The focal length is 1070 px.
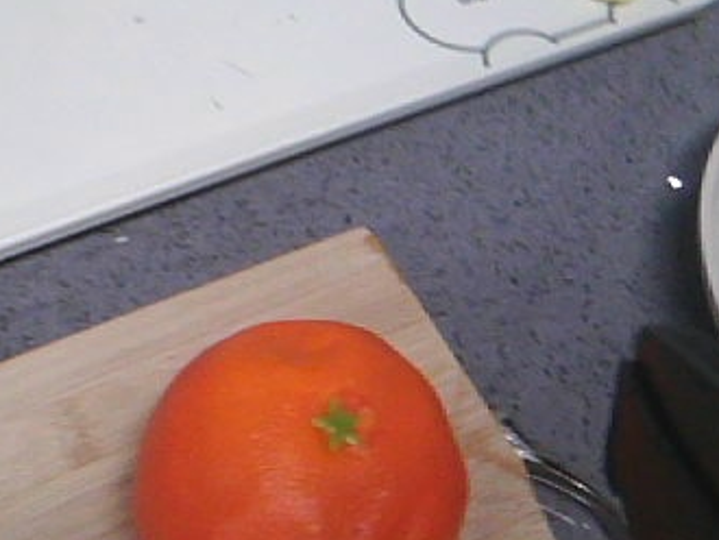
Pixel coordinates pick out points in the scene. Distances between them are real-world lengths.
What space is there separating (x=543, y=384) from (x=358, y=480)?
0.109m

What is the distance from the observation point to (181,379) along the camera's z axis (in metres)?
0.236

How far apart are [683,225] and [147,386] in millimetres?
182

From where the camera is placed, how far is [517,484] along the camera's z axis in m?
0.278

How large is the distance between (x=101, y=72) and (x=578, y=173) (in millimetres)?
161

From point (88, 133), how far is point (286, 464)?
0.516ft

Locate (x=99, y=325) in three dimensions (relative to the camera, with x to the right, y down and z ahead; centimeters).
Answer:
(-6.9, 1.5, 28.1)

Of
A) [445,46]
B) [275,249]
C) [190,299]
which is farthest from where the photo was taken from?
[445,46]

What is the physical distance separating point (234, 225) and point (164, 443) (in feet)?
0.358

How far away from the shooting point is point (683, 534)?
0.099 m

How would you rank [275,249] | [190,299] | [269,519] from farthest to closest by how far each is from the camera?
[275,249]
[190,299]
[269,519]

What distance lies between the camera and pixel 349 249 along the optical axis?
0.306m

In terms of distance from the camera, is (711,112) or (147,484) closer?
(147,484)

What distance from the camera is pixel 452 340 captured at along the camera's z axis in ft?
1.036

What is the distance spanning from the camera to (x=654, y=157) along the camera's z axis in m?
0.368

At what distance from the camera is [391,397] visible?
229mm

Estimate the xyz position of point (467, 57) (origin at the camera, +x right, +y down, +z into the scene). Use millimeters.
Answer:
(38, -74, 374)

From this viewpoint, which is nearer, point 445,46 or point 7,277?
point 7,277

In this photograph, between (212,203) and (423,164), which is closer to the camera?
(212,203)

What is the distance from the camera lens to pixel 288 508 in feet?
0.701

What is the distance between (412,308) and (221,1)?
0.144 meters

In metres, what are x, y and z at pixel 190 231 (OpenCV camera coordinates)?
(-0.051, -0.011, 0.320)

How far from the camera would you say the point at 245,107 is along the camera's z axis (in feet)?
1.134
